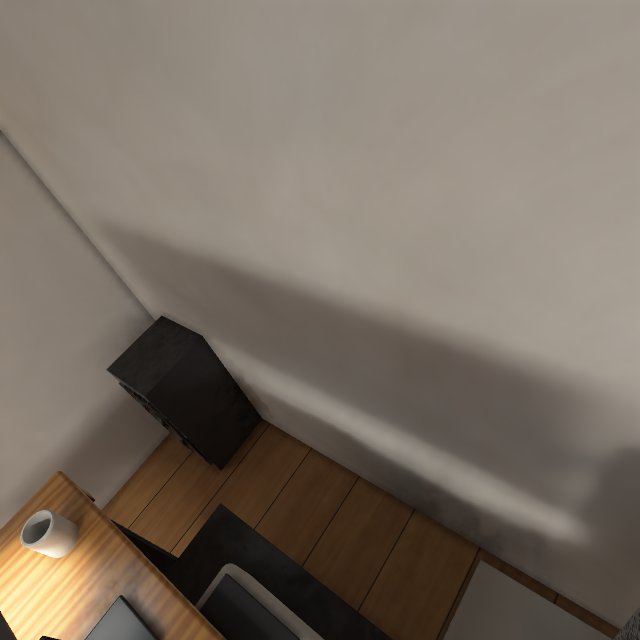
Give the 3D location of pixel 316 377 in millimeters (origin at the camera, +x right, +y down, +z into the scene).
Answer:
(-10, 156, 1263)

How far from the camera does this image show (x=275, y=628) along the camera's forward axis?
868 mm

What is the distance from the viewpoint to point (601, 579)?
1.109 meters

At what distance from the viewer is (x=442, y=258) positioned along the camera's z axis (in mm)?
623

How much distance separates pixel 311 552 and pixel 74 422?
1.014 meters

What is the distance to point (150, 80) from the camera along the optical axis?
72.2 cm

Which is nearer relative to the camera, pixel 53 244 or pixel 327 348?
pixel 327 348

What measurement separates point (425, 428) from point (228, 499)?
43.71 inches

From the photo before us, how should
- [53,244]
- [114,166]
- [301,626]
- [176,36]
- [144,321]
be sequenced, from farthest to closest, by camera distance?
[144,321], [53,244], [114,166], [301,626], [176,36]

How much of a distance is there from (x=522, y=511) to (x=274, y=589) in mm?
604

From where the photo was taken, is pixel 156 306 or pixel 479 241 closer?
pixel 479 241

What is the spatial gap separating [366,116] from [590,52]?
231 mm

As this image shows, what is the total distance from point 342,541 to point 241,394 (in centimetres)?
68.2

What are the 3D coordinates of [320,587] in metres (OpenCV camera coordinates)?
(0.001, 0.596, 1.036)

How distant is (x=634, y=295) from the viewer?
490mm

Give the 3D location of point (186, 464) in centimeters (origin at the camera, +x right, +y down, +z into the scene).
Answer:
(-58.5, 63.3, 203.4)

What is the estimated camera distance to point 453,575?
1.487m

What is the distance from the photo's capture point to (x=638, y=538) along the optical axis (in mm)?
860

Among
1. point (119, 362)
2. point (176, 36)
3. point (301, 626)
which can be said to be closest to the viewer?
point (176, 36)

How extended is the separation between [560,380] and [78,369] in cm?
163.4

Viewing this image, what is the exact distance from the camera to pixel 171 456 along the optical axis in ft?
6.835

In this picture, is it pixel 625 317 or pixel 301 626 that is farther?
pixel 301 626

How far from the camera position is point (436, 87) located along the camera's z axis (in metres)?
0.452
